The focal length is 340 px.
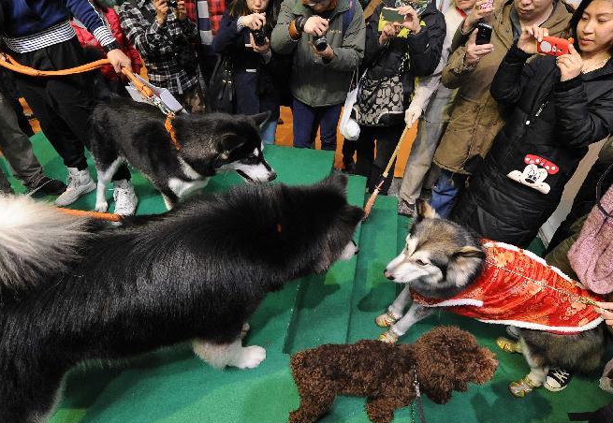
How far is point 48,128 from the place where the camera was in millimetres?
2715

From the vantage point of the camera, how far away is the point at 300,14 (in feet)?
9.47

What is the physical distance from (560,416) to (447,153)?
2113 millimetres

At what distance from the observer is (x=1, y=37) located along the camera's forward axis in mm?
2313

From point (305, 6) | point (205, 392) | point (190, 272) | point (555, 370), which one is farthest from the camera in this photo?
point (305, 6)

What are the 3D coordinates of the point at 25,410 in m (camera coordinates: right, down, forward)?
(-1.14, 0.81, 1.30)

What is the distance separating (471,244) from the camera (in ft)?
6.61

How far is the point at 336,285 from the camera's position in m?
2.56

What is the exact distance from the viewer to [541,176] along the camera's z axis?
2.33 metres

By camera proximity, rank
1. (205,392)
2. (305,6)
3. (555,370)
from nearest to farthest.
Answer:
(205,392), (555,370), (305,6)

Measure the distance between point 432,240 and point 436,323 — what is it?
1.05m

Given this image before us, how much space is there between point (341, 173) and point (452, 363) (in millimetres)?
1145

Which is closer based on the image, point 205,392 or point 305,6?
point 205,392

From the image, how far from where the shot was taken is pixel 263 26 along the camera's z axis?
2.92 metres

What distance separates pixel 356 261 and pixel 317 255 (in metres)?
1.21

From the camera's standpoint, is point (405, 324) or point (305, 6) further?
point (305, 6)

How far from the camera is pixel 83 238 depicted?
1.46 meters

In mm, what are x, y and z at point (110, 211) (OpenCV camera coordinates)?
(-1710, 3, 2908)

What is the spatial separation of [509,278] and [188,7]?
12.4 feet

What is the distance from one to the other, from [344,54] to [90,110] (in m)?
2.08

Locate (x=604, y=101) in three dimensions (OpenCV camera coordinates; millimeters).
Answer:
(1792, -656, 2128)

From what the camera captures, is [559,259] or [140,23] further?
[140,23]

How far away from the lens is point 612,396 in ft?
7.74
